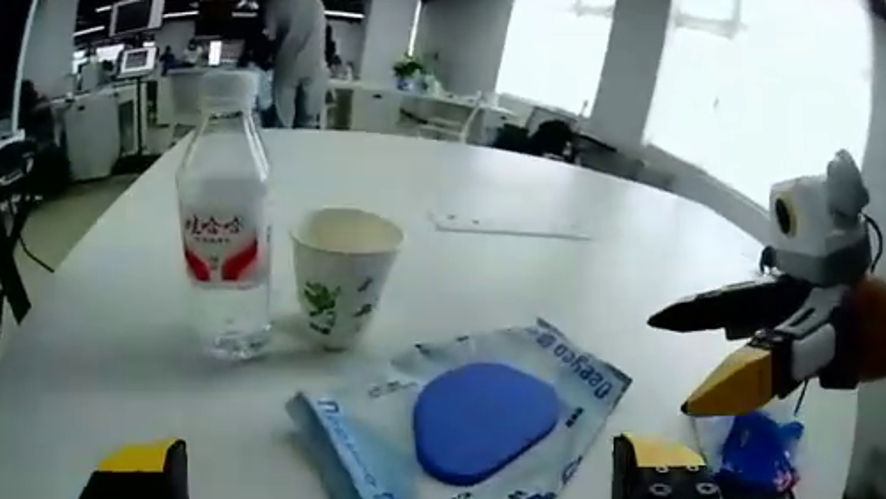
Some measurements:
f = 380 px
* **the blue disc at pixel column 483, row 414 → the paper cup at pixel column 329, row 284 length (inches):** 4.9
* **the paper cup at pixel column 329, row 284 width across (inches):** 2.3
